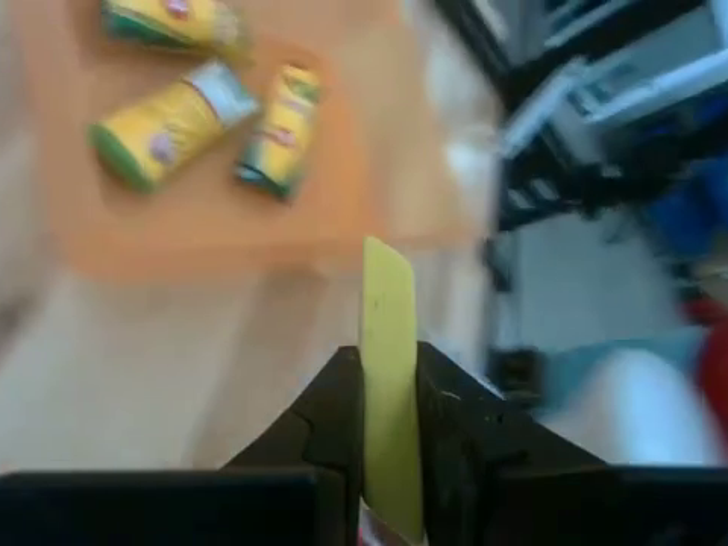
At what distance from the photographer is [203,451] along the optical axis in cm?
22.9

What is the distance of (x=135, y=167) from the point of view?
0.748ft

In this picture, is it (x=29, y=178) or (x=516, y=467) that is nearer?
(x=516, y=467)

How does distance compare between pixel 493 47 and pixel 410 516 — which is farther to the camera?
pixel 493 47

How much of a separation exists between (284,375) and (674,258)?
4566mm

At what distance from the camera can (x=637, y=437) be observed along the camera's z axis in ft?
0.59

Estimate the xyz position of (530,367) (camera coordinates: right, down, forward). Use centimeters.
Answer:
(13.9, 8.0, 41.6)

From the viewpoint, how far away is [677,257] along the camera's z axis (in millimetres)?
4058

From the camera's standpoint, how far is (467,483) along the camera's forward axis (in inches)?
2.49

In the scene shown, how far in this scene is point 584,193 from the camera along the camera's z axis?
77.0cm

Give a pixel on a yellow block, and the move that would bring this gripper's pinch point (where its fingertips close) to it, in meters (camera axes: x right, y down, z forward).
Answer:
[387, 385], offset (-0.001, 0.001, -0.019)

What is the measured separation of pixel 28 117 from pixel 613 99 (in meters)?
3.47

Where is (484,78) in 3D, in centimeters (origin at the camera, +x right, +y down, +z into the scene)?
(15.9, -25.8, 66.0)

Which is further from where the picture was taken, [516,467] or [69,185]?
[69,185]

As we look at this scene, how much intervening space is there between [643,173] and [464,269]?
433mm

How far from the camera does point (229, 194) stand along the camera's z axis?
283 millimetres

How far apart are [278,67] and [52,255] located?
0.677 ft

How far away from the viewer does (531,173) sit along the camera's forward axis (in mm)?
758
